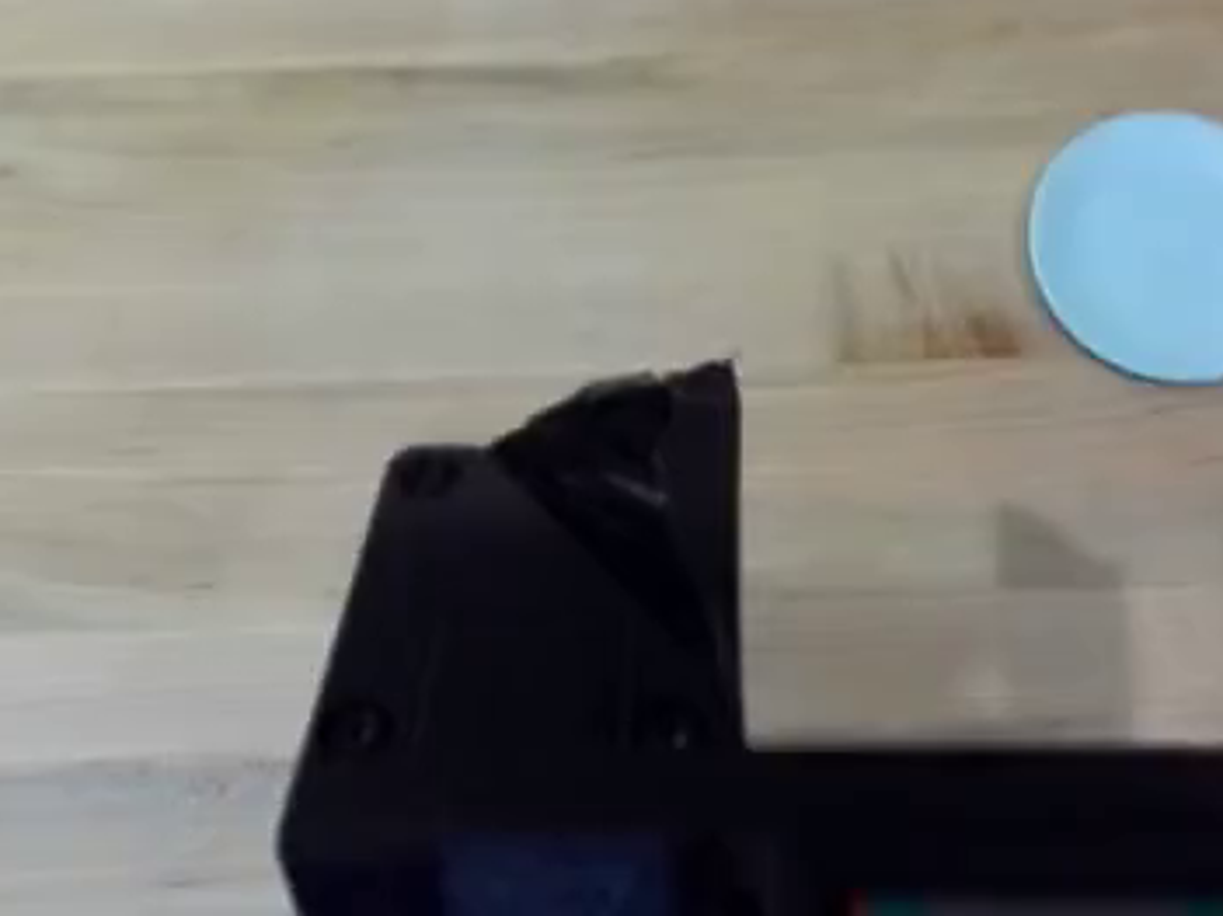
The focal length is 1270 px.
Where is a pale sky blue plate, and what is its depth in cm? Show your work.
Position in the image: (1172, 245)
Edge pixels: (1170, 113), (1170, 384)
Size in pixels = 384 - 113 = 271 px
Actual size ≈ 11.5 cm
Depth = focal length * actual size / size in pixels = 1270 * 11.5 / 271 = 53.9 cm
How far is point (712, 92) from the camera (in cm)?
53.8
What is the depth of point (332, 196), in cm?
52.3
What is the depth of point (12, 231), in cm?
51.8
